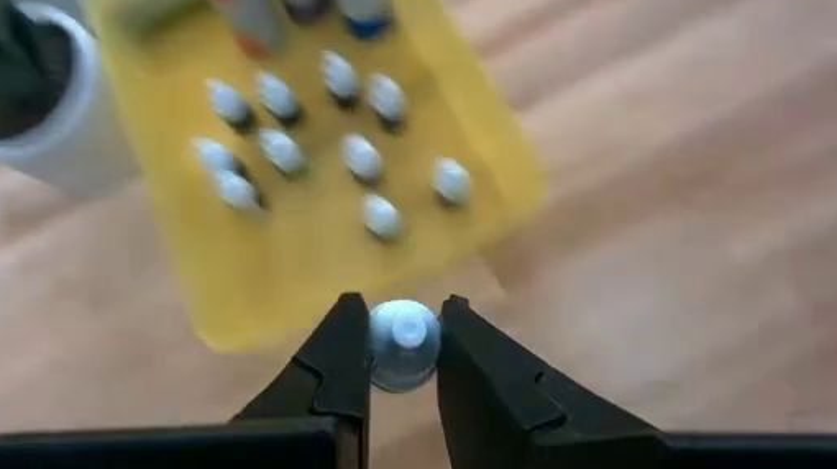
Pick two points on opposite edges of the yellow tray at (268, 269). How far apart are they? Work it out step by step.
Real size ≈ 21.7 cm
Edge pixels: (143, 166), (473, 54)
Apparent size = √((473 - 143)² + (166 - 54)²) = 348 px
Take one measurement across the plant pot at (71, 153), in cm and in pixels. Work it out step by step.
Real size ≈ 7.6 cm
Edge pixels: (7, 165), (100, 65)
Apparent size = √((100 - 7)² + (165 - 65)²) = 137 px
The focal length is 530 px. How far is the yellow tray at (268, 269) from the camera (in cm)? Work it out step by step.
Distance from the camera = focal length · real size / apparent size = 530 · 21.7 / 348 = 33.0 cm
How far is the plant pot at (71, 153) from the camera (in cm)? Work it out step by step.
Distance from the camera = focal length · real size / apparent size = 530 · 7.6 / 137 = 29.4 cm
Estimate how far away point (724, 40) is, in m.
0.328
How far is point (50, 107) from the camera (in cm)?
29.4
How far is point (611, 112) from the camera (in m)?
0.326
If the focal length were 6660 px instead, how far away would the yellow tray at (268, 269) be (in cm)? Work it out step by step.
Distance from the camera = focal length · real size / apparent size = 6660 · 21.7 / 348 = 415.3 cm
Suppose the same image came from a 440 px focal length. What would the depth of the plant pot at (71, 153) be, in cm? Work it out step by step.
Distance from the camera = focal length · real size / apparent size = 440 · 7.6 / 137 = 24.4 cm
